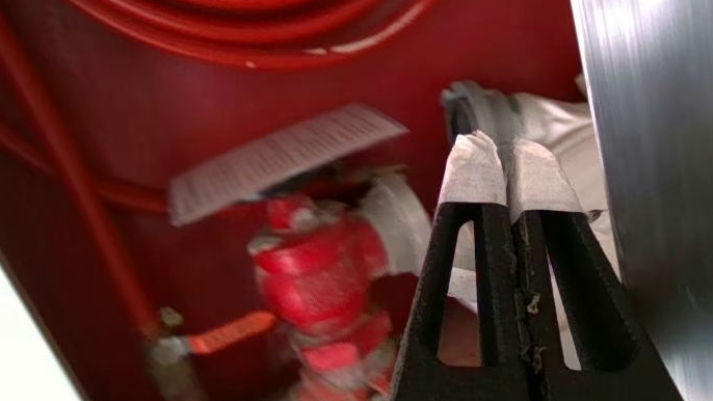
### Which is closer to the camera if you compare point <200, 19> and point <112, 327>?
Looks like point <200, 19>.

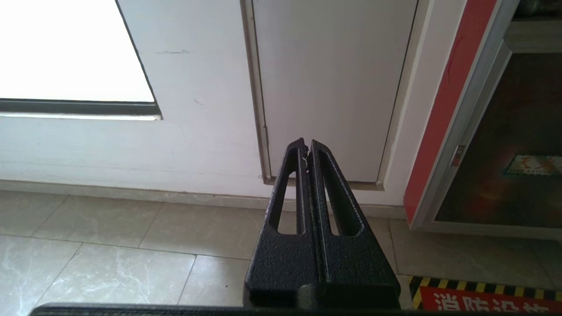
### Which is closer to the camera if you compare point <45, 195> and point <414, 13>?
Looks like point <414, 13>.

